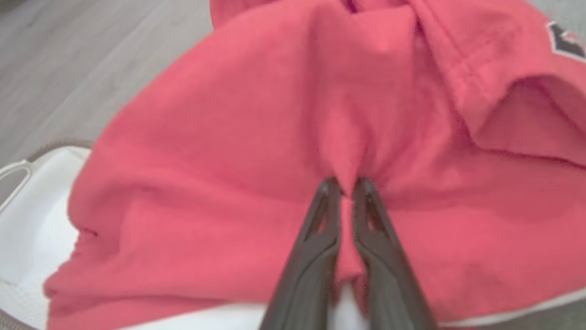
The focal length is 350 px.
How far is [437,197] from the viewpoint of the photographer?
104 mm

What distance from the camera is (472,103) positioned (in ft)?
0.305

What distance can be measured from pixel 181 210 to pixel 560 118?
0.122 m

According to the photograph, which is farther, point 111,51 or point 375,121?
point 111,51

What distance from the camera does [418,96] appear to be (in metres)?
0.104

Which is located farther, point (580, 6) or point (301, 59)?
point (580, 6)

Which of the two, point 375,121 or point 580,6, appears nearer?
point 375,121

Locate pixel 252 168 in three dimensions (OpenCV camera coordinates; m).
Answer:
(-0.012, 0.001, 0.110)

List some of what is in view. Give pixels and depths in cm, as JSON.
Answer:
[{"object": "white basket", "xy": [15, 230], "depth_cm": 57.2}, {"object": "wood floor", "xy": [72, 33], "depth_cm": 109.2}, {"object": "garment", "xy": [388, 104], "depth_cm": 10.2}]

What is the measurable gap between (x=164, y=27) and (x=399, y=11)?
102.9 cm

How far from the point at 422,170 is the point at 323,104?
3.7cm

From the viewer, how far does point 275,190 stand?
0.111 m

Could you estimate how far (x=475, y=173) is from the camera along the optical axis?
0.103m

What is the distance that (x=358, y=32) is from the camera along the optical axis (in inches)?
3.94

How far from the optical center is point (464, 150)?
0.104m

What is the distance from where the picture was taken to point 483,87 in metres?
0.091

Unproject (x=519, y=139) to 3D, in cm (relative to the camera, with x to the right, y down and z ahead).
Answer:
(7.1, -0.8, 9.8)

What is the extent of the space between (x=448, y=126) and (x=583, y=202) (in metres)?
0.050
